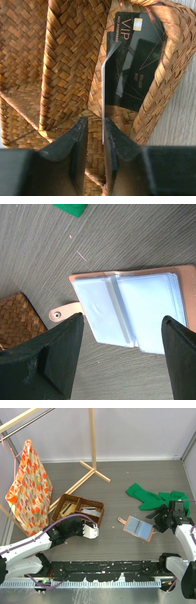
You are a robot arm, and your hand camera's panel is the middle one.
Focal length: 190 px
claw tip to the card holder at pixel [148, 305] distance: 53 millimetres.
